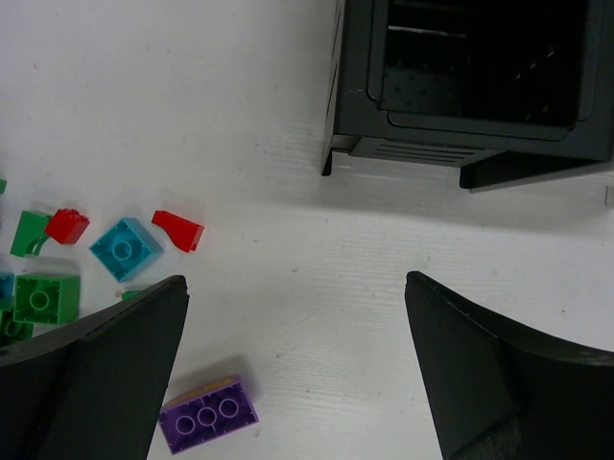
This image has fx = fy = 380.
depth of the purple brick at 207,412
25.7 centimetres.
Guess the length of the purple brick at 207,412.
6.2 centimetres.
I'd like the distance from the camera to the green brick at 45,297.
25.8 centimetres.
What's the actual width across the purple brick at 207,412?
3.5 centimetres.
